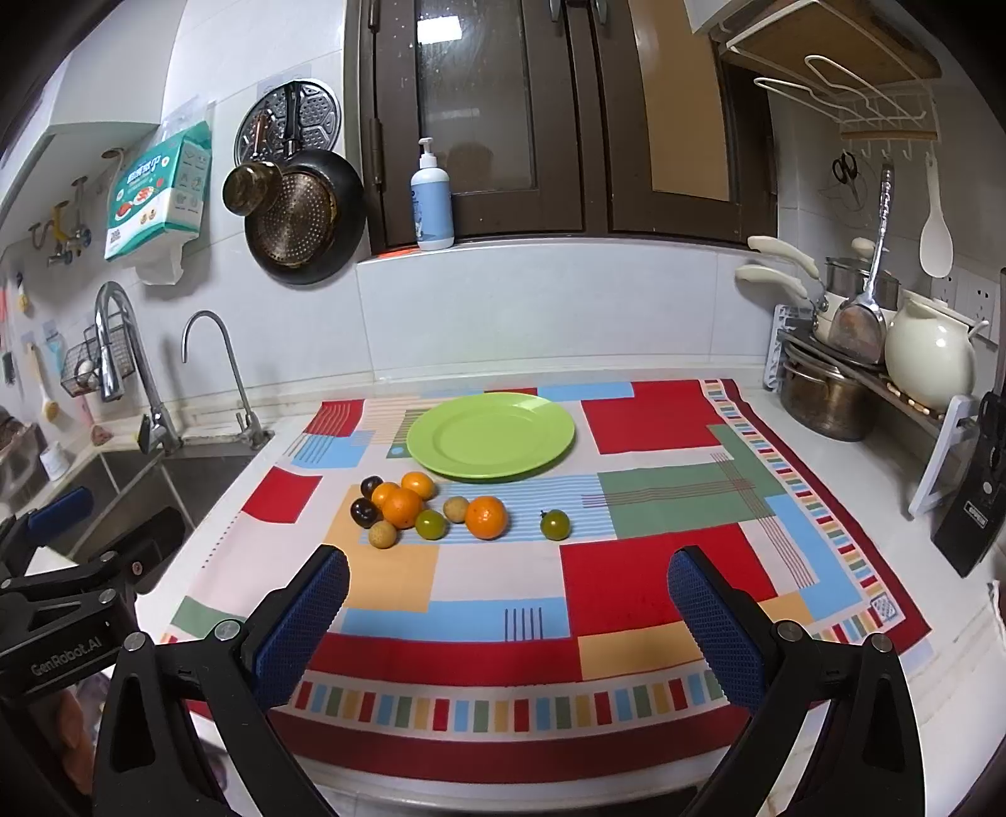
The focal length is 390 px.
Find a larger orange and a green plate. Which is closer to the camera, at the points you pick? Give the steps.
Larger orange: at (485, 518), depth ≈ 34.4 cm
Green plate: at (491, 436), depth ≈ 51.9 cm
Compare the depths: 34.4 < 51.9
Closer to the camera: larger orange
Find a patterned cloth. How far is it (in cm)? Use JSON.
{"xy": [629, 565], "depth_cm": 31.4}
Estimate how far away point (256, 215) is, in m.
0.438
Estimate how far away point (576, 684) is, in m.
0.222
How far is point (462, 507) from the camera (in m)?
0.372
